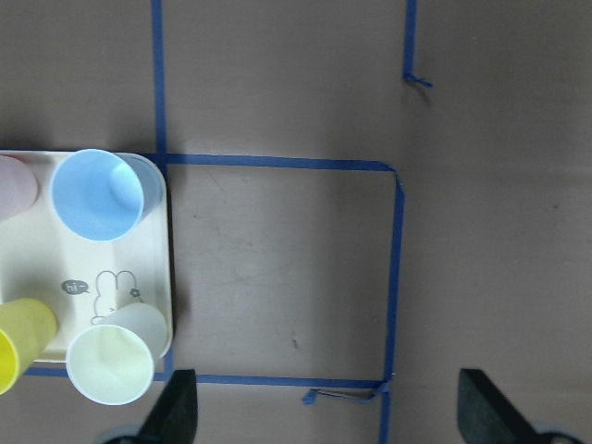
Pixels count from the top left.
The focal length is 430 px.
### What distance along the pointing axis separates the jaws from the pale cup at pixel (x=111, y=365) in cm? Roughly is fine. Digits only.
25

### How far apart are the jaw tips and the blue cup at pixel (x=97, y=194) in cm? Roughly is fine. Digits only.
34

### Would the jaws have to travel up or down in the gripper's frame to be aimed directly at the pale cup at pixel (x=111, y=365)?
down

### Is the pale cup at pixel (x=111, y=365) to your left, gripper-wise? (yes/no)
Yes.

